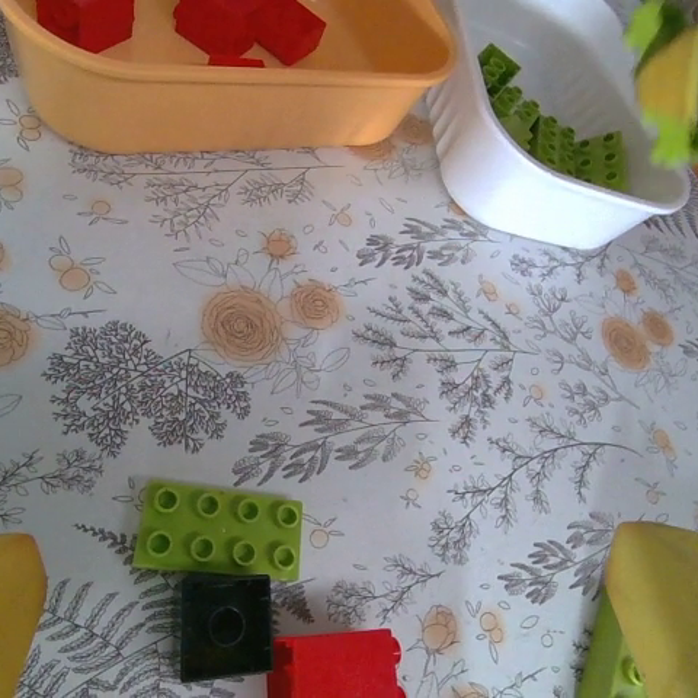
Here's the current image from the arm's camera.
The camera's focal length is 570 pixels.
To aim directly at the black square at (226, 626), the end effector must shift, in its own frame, down.
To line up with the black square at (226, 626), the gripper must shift left.
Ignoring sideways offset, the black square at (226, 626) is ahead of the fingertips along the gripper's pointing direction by 0.063 metres.
